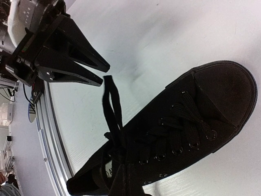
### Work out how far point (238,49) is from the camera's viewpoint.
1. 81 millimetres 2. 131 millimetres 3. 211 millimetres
2

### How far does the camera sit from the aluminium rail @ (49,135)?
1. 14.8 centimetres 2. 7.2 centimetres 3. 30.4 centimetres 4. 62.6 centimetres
3

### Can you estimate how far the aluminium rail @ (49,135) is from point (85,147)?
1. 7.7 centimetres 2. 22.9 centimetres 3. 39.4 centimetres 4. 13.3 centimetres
4

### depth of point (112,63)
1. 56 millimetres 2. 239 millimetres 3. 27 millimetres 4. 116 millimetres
2

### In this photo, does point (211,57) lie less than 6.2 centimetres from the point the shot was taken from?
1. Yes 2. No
2

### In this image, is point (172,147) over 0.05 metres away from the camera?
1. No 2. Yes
2

